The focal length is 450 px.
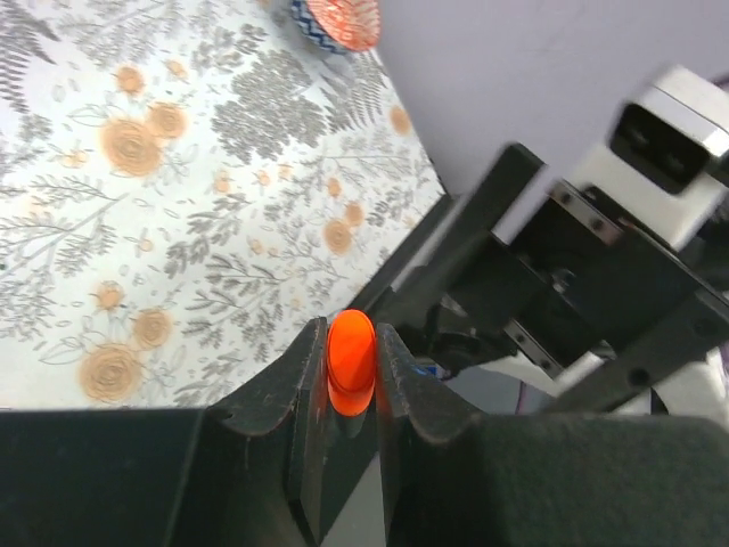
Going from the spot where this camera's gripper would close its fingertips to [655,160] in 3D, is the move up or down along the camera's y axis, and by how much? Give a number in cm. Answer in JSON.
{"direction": "up", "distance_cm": 7.0}

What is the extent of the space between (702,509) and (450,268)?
0.658 feet

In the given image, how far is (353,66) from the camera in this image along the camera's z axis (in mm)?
549

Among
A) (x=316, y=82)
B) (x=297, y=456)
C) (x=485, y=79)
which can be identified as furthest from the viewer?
(x=485, y=79)

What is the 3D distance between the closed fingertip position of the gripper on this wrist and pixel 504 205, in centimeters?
11.8

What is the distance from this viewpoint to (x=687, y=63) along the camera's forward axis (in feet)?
1.538

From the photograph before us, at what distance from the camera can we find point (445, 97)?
623 millimetres

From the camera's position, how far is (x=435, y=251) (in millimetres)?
231

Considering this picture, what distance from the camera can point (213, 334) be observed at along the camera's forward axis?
0.374m

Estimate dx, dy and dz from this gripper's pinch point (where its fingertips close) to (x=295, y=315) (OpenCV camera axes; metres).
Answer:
(-0.057, 0.019, 0.288)

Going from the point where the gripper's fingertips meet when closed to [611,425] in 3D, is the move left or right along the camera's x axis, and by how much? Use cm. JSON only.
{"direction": "right", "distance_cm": 2.1}

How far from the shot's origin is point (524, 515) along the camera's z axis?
0.097 ft

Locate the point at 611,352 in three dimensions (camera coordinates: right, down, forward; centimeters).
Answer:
(13.3, 3.9, 23.1)

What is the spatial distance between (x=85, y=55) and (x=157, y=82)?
53 millimetres

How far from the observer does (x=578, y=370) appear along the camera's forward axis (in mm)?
247

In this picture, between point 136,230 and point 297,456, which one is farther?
point 136,230

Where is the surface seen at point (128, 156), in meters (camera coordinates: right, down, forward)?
(-0.176, -0.094, 0.343)

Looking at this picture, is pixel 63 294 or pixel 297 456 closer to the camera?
pixel 297 456

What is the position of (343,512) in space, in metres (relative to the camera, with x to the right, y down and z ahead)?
(-0.012, 0.236, 0.447)

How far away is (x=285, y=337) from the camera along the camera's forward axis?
0.426 meters

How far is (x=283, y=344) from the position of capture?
423 millimetres

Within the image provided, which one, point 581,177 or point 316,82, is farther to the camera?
point 316,82

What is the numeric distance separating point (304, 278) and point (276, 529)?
0.395 metres

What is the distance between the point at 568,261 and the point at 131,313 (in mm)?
297

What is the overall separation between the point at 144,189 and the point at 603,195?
317 millimetres

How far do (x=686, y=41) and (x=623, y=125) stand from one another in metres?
0.387

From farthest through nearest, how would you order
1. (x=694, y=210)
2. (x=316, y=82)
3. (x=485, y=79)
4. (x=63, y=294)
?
(x=485, y=79), (x=316, y=82), (x=63, y=294), (x=694, y=210)
